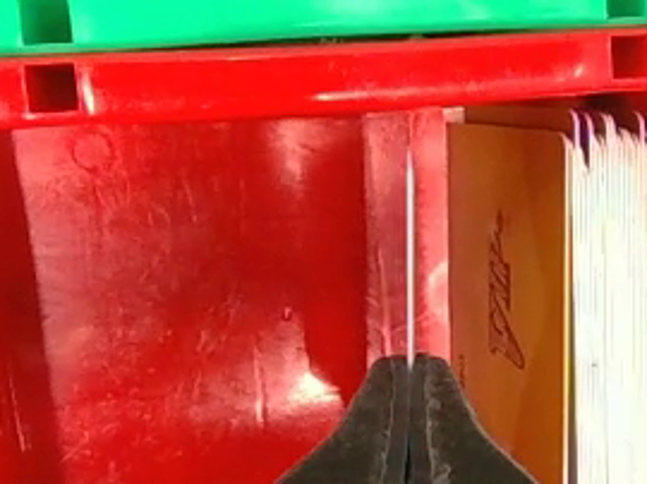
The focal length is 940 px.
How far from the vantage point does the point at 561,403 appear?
18.4 cm

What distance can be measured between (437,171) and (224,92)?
3.66 inches

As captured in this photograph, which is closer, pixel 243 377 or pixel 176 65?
pixel 176 65

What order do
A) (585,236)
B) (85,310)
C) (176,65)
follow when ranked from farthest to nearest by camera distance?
(85,310)
(585,236)
(176,65)

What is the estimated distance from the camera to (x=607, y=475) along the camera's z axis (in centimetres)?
18.4

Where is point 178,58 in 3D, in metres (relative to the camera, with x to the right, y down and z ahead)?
(-0.021, -0.027, 0.142)

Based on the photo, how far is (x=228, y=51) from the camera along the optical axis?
144mm

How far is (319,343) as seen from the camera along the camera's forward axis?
0.228 meters

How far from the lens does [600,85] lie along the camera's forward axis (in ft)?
0.489

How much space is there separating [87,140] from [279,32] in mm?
84

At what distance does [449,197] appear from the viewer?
0.739 feet

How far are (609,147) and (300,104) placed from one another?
6.5cm

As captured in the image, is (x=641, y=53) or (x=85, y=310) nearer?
(x=641, y=53)

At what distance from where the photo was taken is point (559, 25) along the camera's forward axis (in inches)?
5.86

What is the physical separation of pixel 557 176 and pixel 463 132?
0.042 meters

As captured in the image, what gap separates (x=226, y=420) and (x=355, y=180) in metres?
0.065

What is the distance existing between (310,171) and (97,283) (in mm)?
55

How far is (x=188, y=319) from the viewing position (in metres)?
0.224

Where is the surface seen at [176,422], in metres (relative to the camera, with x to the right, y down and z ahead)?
(-0.034, 0.043, 0.227)

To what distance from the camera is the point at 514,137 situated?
194 millimetres

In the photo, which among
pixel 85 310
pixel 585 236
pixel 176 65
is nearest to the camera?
pixel 176 65

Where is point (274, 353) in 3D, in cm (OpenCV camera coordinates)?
(-1.1, 2.7, 22.7)
